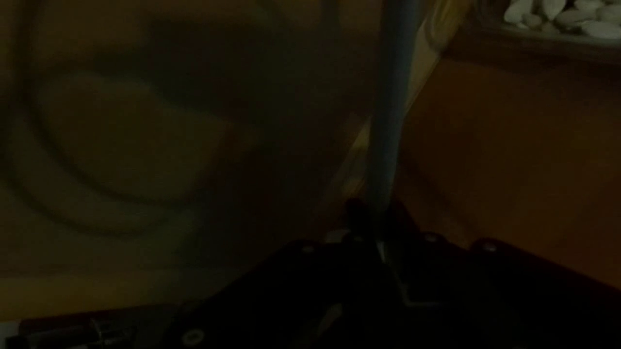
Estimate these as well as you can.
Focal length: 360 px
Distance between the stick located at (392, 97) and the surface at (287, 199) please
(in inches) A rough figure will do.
7 in

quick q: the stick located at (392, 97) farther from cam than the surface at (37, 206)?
nope

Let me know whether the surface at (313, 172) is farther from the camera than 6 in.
yep

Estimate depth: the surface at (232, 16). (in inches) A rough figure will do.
8 in

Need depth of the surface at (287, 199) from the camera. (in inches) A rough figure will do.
12 in

